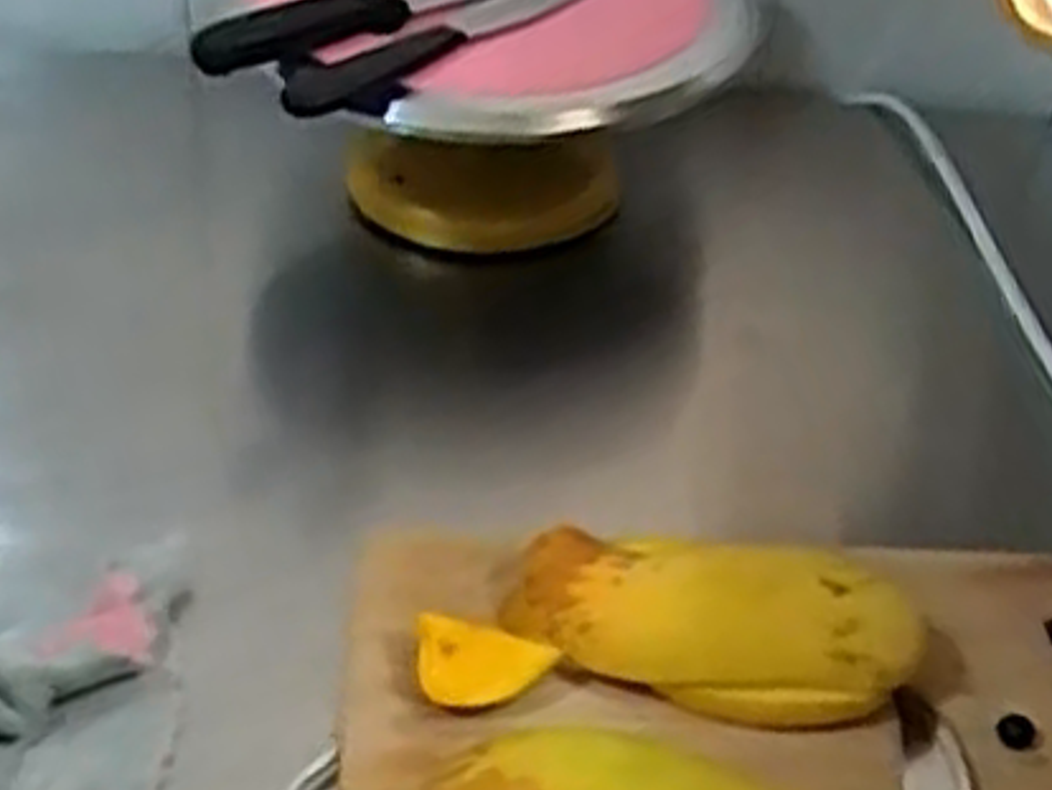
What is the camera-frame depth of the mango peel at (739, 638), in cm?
68.3
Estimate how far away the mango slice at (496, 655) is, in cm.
66.9
